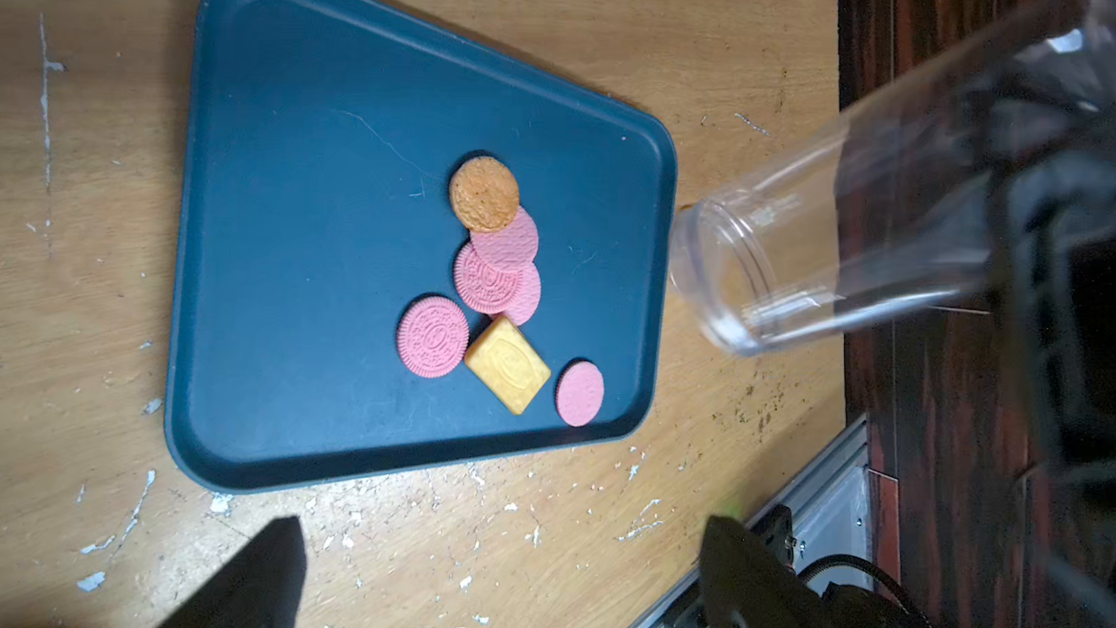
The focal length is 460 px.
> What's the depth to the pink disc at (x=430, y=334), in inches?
10.2 in
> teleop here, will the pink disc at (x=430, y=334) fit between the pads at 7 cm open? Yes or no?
yes
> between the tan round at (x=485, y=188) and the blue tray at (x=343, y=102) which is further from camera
the tan round
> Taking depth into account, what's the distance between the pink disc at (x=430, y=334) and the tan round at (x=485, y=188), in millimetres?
85 mm
